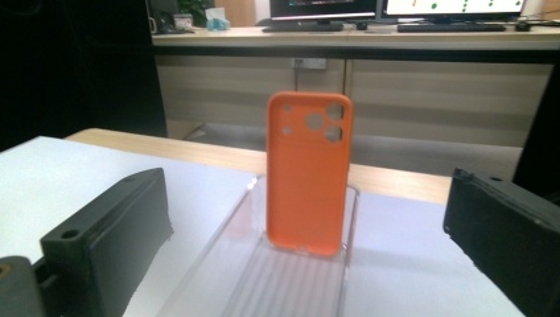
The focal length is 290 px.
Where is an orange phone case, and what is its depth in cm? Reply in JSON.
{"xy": [309, 115], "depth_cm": 25.3}
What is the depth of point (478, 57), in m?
0.872
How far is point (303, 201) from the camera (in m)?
0.275
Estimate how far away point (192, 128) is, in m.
2.255
